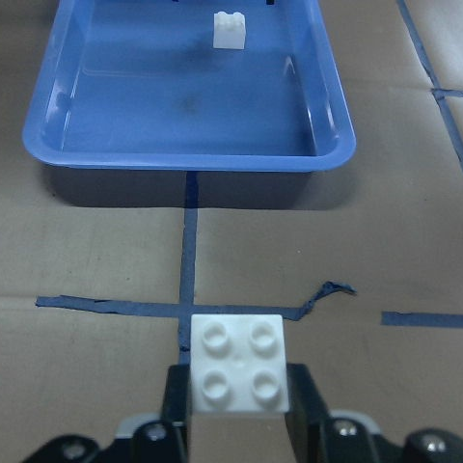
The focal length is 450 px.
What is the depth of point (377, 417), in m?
0.272
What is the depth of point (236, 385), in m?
0.143
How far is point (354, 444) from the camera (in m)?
0.107
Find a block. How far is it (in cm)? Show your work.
Position in the image: (237, 364)
Endpoints: (239, 315), (239, 413)
Apparent size = 413 − 315 = 98 px
Physical size ≈ 3.1 cm
Distance from the camera = focal length × physical size ÷ apparent size = 450 × 3.1 ÷ 98 = 14.2 cm
